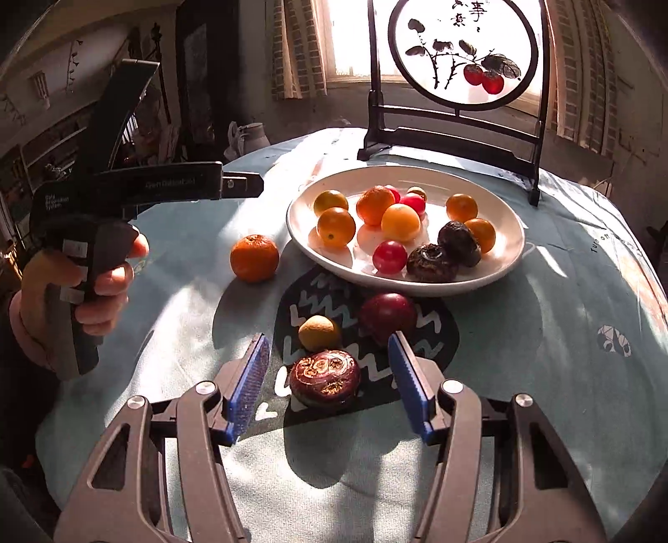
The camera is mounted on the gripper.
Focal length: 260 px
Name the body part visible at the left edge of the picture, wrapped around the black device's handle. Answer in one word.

Hand

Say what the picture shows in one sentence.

The picture shows a gripper facing assorted fruits on and around a white plate on a cloth-covered table, with a person's hand holding a black device at the left.

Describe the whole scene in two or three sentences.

A sunlit table covered with a light blue cloth holds a white plate of orange, red and dark fruits, with a few more fruits lying in front of it. A dark stand with a round panel decorated with red fruit and leaves is behind the plate, near a bright window. Gripper jaws with blue pads reach in from the bottom, and a hand on the left holds another dark gripper-like device.

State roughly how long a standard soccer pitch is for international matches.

About 100 to 110 metres

Am I right that the small tan fruit at column 318, row 333 is closer to the camera than the spot at pixel column 424, row 64, or not?

yep

I need to know: is the dark red plum at column 387, row 315 over 5 inches from the camera?

yep

